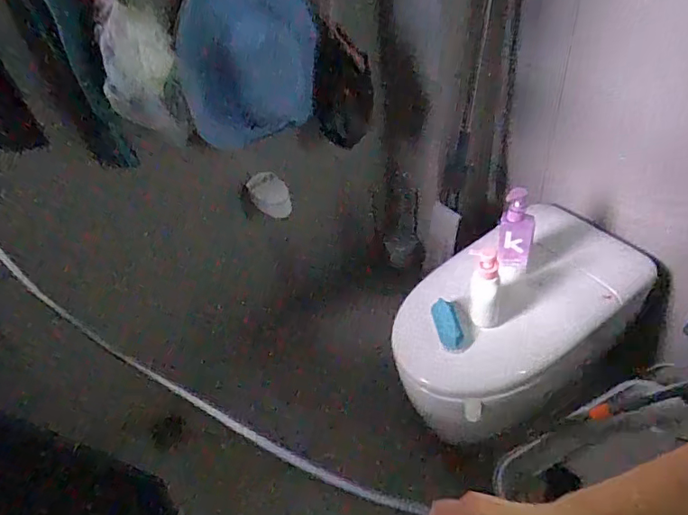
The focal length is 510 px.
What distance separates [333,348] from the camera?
1.49 meters

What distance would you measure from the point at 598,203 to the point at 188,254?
1.08 metres

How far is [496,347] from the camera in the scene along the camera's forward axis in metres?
1.18

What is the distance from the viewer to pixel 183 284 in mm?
1344

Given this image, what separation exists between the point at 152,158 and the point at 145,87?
0.519 ft

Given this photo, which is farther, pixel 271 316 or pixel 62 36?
pixel 271 316

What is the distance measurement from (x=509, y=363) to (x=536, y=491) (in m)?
0.35

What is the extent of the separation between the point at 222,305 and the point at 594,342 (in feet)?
3.23

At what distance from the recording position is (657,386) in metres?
1.30

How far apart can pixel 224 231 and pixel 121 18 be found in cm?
61.0

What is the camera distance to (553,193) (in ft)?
4.35

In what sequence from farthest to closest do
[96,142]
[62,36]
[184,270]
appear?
[184,270] > [96,142] > [62,36]

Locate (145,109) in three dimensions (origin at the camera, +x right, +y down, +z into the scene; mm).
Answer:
(-386, -289, 1014)

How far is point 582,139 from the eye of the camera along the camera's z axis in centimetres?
108.3

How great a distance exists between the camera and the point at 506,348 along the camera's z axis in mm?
1173

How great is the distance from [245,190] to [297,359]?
501 millimetres

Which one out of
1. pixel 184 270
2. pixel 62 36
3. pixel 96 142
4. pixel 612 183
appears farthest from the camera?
pixel 184 270

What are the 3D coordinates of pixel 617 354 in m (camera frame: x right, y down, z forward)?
(0.712, 0.253, 1.318)

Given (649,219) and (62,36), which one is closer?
(62,36)

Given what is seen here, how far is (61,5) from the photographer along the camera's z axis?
0.88 meters

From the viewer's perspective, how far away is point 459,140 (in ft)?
3.70

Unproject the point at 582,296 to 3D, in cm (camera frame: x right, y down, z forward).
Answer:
(58.1, 9.5, 123.3)

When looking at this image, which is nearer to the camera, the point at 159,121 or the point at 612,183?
the point at 159,121
